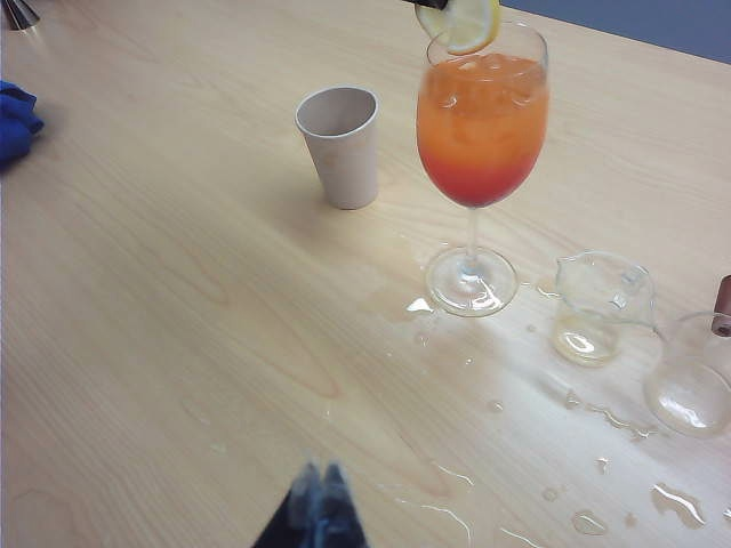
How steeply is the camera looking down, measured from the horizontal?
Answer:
About 50 degrees
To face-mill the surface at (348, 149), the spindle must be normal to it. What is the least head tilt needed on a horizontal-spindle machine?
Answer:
About 10 degrees
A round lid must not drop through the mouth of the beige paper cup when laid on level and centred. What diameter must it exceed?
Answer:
About 68 millimetres
